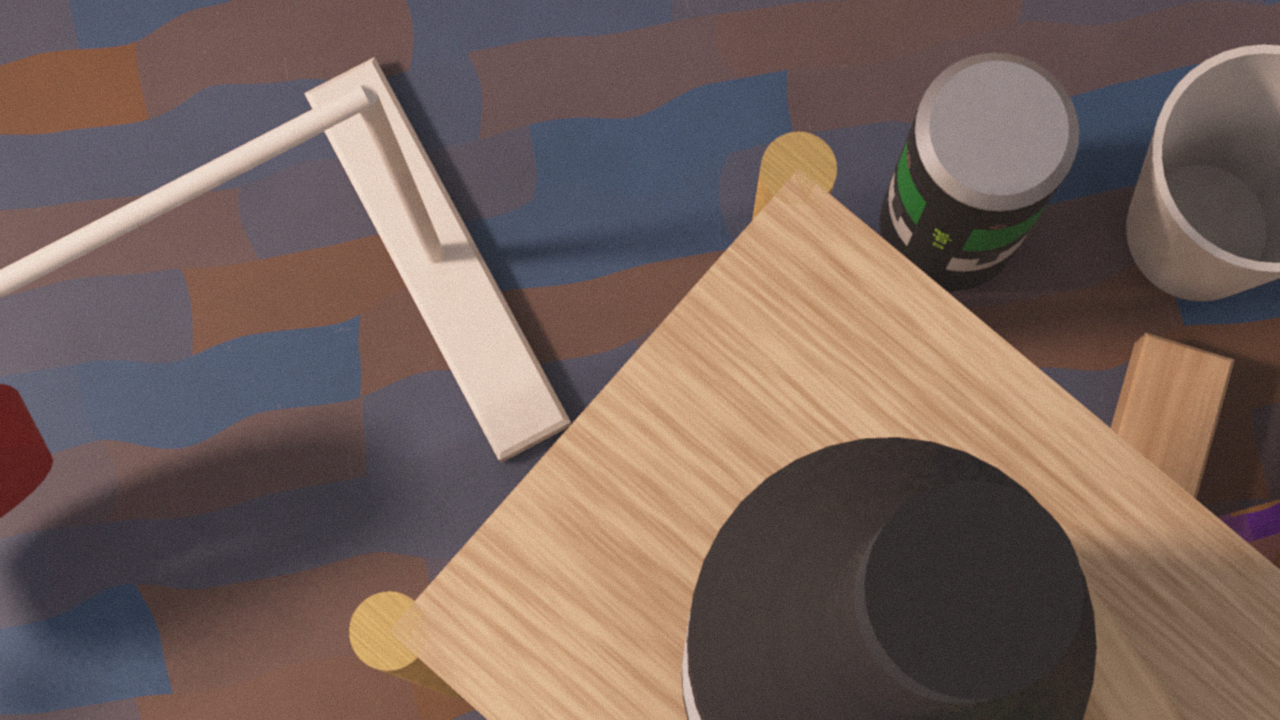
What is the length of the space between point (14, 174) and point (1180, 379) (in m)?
0.446

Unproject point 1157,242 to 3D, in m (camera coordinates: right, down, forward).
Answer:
(0.183, -0.041, 0.811)

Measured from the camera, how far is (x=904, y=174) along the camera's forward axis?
0.782 m

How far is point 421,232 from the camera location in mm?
811

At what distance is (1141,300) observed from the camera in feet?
2.843

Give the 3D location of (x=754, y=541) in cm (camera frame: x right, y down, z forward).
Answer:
(2.1, 3.3, 41.5)

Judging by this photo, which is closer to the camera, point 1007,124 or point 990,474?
point 990,474

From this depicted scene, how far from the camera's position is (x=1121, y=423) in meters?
0.836

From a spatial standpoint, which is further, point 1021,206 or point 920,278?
point 1021,206

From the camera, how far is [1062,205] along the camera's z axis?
87.3 centimetres

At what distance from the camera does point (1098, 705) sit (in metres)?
0.587

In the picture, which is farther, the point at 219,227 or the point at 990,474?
the point at 219,227

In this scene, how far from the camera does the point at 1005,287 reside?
0.868 m

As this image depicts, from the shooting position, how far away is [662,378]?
0.626 meters

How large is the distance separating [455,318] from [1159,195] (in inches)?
10.27

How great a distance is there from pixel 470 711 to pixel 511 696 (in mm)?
236

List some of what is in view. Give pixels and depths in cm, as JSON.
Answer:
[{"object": "can", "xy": [978, 167], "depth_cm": 73.8}, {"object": "bottle", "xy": [898, 612], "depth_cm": 31.4}]

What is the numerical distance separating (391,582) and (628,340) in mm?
126
